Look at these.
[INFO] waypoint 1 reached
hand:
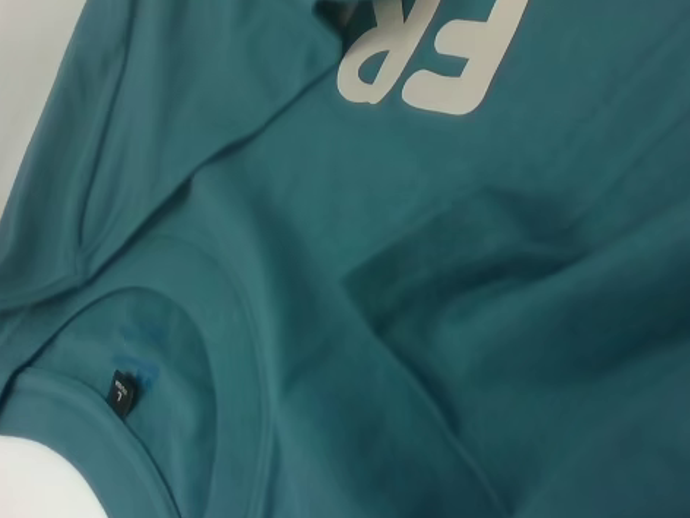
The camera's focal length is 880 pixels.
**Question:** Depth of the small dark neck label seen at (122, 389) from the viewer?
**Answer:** About 13.9 in from the camera.

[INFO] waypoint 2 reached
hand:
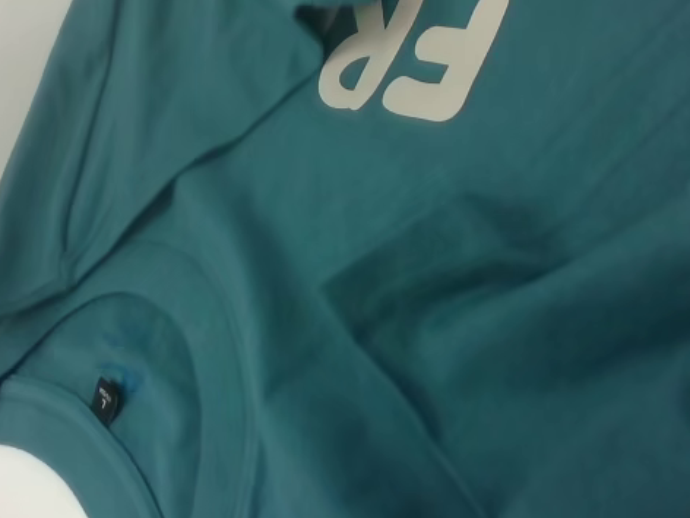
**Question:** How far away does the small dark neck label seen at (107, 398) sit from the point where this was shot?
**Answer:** Roughly 13.8 in.

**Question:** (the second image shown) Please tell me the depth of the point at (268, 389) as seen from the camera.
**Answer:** Approximately 11.4 in.

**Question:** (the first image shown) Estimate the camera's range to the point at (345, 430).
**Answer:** Somewhere near 10.6 in.

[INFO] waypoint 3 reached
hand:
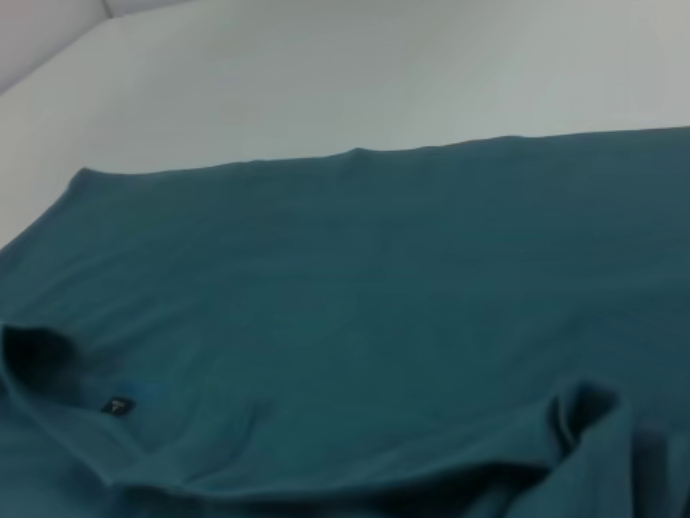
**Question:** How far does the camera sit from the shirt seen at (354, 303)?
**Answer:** It's roughly 18.6 in from the lens.

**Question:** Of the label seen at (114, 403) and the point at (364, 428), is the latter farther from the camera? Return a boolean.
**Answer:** false

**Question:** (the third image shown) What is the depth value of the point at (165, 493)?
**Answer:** Around 15.4 in.

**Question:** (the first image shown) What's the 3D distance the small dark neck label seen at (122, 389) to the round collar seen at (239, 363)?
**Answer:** 2.6 in or so.

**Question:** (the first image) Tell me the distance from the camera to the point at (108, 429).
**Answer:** The depth is 13.8 in.

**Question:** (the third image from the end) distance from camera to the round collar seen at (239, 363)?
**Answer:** The depth is 12.4 in.

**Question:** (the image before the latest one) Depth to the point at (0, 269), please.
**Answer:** Roughly 16.6 in from the viewpoint.

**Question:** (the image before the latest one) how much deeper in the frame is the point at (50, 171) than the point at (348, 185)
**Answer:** It's 4.7 in farther away.

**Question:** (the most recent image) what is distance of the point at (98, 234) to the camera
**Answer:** Approximately 25.5 in.

